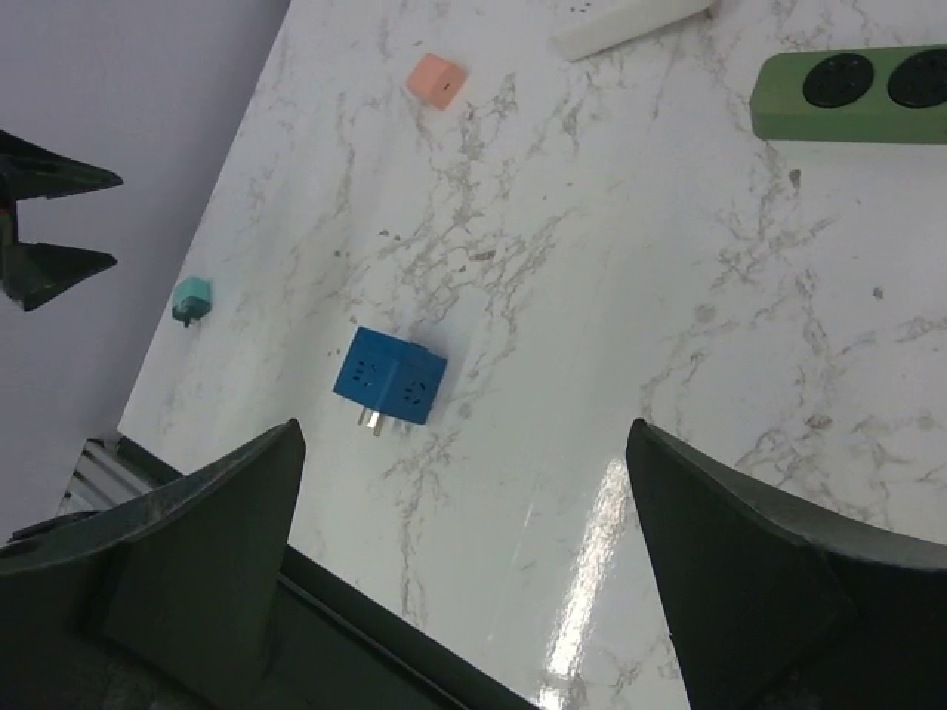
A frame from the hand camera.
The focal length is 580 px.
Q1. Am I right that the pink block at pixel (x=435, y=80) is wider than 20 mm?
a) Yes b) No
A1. a

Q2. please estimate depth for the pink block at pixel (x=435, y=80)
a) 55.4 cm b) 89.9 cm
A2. a

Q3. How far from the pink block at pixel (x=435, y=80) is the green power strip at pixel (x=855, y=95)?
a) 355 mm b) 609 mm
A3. a

